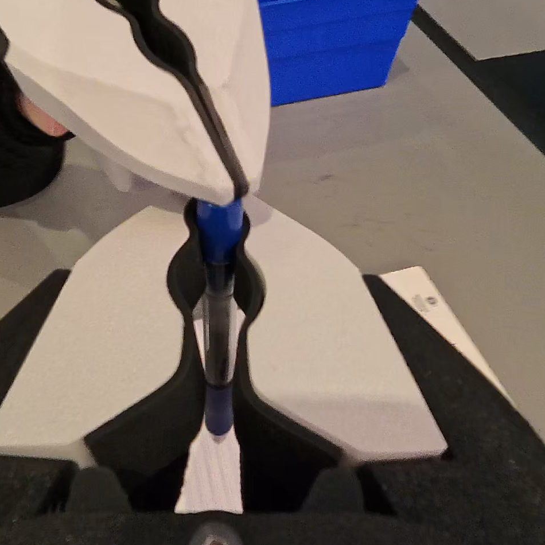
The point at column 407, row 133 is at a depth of 15.8 inches.
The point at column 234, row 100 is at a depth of 3.6 inches.
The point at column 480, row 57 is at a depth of 18.7 inches.
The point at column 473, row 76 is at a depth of 18.0 inches.
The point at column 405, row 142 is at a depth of 15.6 inches.
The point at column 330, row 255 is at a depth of 4.0 inches.
